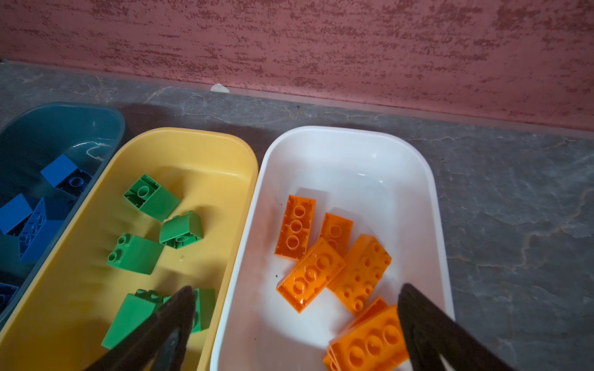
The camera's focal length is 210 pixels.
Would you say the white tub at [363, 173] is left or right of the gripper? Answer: right
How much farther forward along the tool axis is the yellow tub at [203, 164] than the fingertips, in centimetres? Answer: 19.6
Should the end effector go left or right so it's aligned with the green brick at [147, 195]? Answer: left
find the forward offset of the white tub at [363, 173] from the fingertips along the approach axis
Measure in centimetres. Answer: 17.3
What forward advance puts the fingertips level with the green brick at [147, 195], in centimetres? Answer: 13.9
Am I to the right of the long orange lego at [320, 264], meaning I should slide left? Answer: No.
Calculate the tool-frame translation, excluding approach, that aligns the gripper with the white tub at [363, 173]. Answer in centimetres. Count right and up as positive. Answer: 9.1, -2.2
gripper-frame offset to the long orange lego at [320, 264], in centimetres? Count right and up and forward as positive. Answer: 2.8, -7.0, 8.2
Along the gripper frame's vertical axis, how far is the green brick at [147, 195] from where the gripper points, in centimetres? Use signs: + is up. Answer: -3.0
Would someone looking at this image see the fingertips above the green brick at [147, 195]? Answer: No.
